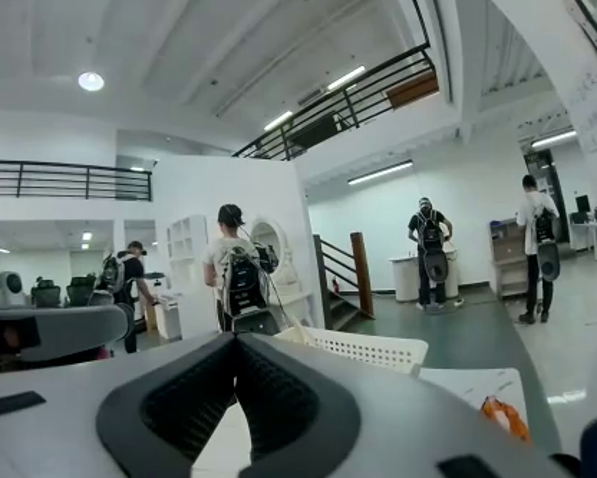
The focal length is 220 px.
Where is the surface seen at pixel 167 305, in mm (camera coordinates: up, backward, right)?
(-997, -2674, -1833)

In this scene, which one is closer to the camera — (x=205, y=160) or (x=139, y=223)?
(x=205, y=160)

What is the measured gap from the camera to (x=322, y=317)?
2.161m

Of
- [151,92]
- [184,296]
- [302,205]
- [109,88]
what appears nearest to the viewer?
[302,205]

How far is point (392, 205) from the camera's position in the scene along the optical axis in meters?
4.202

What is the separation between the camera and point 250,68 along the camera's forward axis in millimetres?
4675

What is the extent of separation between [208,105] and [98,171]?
12.526 feet

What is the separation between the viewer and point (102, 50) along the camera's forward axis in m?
2.396

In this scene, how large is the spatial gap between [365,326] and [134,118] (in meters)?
6.714

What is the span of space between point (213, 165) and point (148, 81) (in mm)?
4163

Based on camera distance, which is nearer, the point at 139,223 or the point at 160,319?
the point at 160,319

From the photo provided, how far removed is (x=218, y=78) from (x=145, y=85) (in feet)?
6.657

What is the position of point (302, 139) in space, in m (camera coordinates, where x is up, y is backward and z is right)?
(1.941, -4.092, 0.132)

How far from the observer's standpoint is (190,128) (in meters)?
5.213

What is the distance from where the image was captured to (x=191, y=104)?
16.976 ft

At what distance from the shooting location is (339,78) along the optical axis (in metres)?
5.582

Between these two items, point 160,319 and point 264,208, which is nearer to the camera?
point 264,208

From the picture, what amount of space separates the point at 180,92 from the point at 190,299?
567.7 cm

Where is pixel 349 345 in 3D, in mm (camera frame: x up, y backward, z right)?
(-262, -531, 135)

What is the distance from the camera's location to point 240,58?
427.4 cm

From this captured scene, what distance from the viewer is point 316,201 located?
505.6 centimetres

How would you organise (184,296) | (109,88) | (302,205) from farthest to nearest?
(109,88)
(184,296)
(302,205)

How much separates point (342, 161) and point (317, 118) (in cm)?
114.7
